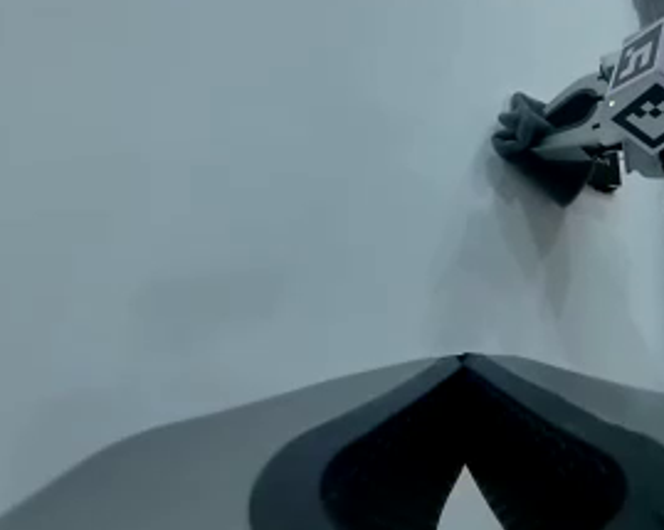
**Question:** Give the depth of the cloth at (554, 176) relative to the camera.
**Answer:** 34.2 centimetres or so.

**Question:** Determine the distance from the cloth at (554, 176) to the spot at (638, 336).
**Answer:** It's about 23.2 centimetres.

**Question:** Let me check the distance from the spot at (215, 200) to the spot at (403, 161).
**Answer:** Just about 16.7 centimetres.

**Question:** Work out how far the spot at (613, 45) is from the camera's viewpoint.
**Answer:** About 38.5 centimetres.

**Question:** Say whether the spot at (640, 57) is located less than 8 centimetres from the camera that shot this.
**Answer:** No.

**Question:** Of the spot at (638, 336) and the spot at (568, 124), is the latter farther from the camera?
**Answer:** No.

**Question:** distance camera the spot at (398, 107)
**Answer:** The spot at (398, 107) sits about 33.6 centimetres away.

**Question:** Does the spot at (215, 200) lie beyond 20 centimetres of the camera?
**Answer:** Yes.

